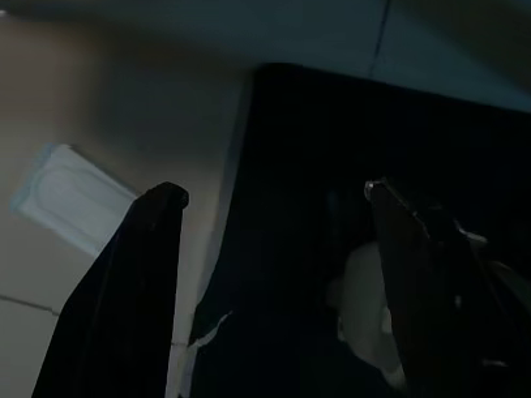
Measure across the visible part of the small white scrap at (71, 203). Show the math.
Physical span: about 10.2 cm
Endpoints: (54, 231), (95, 166)
Apparent span = sqrt((95 - 54)^2 + (231 - 166)^2) = 77 px
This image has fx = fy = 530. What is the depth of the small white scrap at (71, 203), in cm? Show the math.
Distance from the camera = focal length * physical span / apparent span = 530 * 10.2 / 77 = 70.2 cm
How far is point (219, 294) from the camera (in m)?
0.688
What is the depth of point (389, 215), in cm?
9.9
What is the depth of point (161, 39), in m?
0.675
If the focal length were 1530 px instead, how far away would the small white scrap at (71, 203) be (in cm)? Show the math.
Distance from the camera = focal length * physical span / apparent span = 1530 * 10.2 / 77 = 202.7 cm
